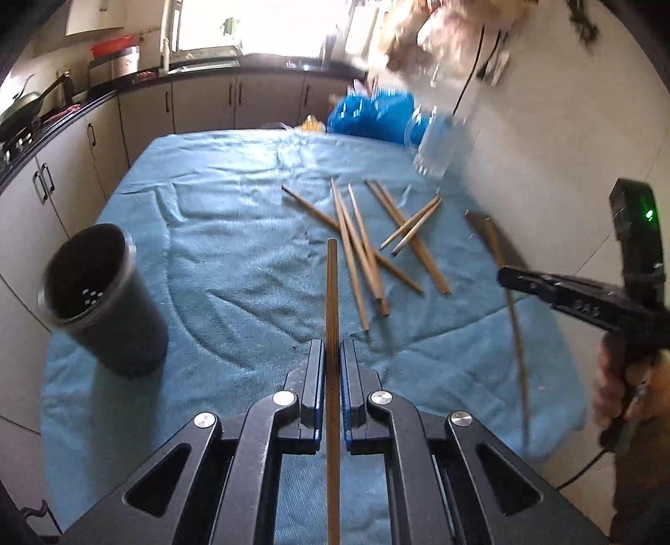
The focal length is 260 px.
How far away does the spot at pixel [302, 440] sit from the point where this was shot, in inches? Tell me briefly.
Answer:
In camera coordinates, the spot at pixel [302, 440] has a depth of 2.5 in.
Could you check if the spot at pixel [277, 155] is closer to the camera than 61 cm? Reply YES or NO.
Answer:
YES.
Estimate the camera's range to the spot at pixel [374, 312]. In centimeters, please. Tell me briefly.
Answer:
In this image, the depth of the spot at pixel [374, 312] is roughly 25.7 cm.
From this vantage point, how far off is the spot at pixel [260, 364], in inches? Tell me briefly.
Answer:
In this image, the depth of the spot at pixel [260, 364] is roughly 7.8 in.
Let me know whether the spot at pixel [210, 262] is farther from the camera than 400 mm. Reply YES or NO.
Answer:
NO.
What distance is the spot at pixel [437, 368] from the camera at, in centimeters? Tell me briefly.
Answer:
The depth of the spot at pixel [437, 368] is 22.8 cm.
